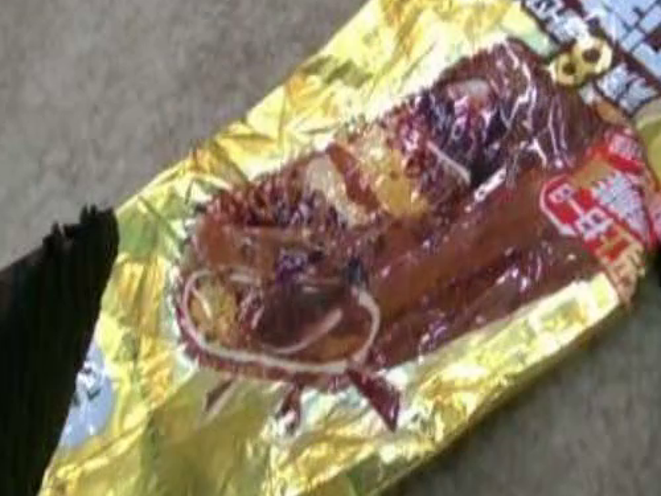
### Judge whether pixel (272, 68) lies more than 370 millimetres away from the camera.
No

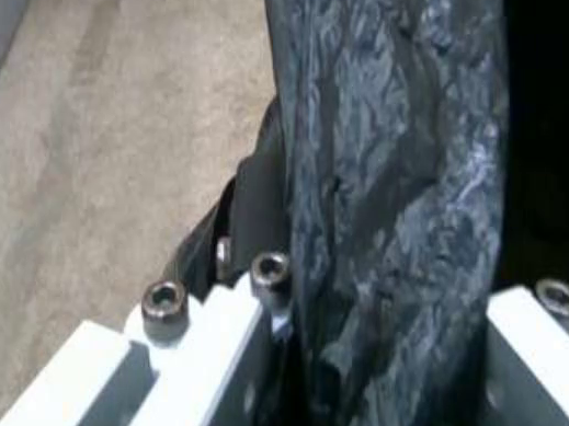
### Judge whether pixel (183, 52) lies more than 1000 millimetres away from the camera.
No

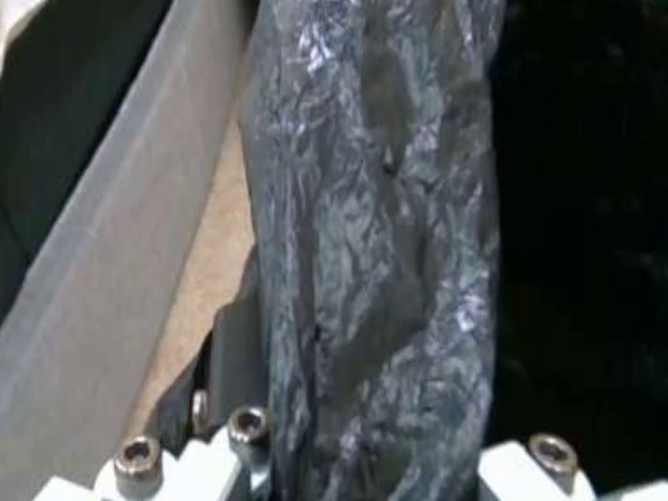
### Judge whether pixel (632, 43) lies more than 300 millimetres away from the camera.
No

